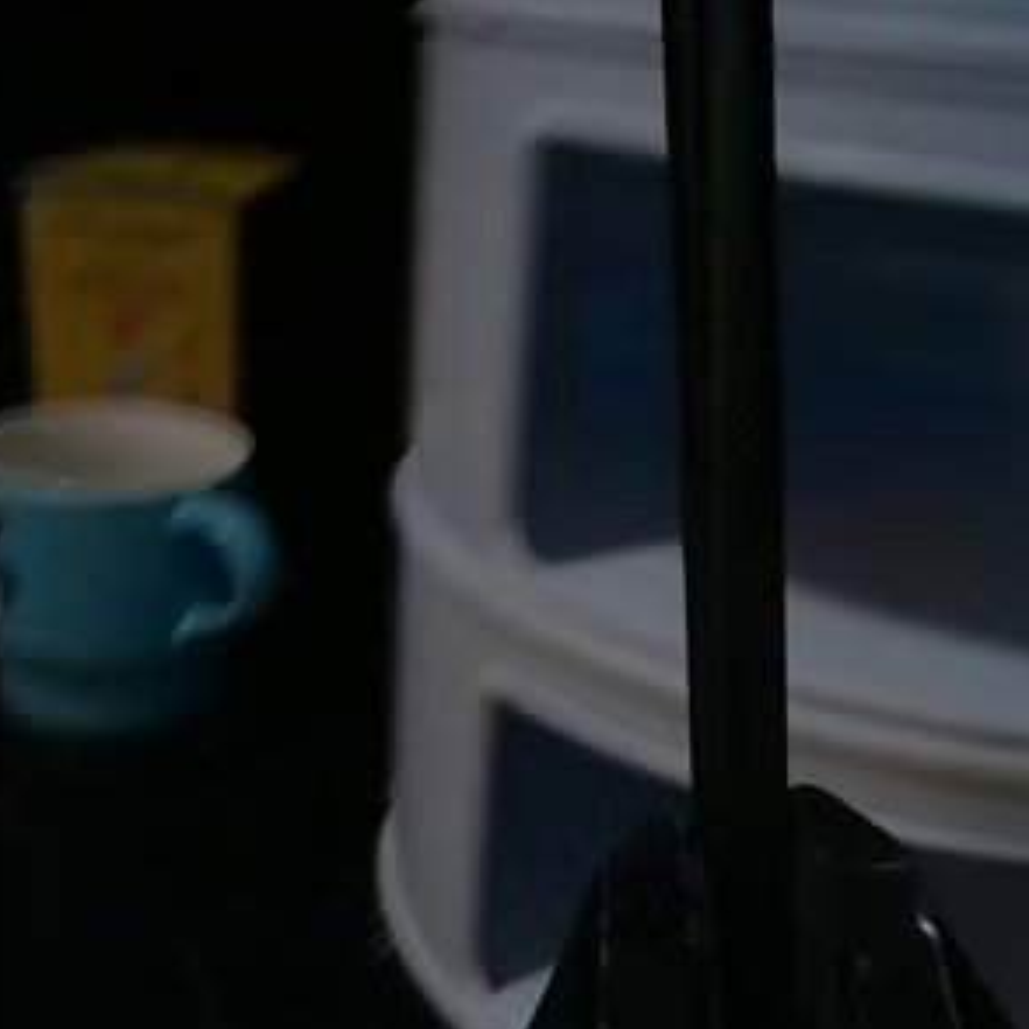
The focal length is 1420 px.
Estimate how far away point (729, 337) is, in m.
0.087
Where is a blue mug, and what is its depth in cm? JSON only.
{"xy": [106, 561], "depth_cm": 40.2}
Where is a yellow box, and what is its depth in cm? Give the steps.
Position in the image: (145, 278)
Opposite edges: (22, 260), (238, 281)
Size in the image = √((238 - 22)² + (281 - 260)²) = 217 px
True size ≈ 7.5 cm
Depth = focal length × true size / size in the image = 1420 × 7.5 / 217 = 49.1 cm
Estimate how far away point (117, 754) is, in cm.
42.7
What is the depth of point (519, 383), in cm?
25.8
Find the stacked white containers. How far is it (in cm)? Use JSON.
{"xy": [978, 698], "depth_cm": 25.6}
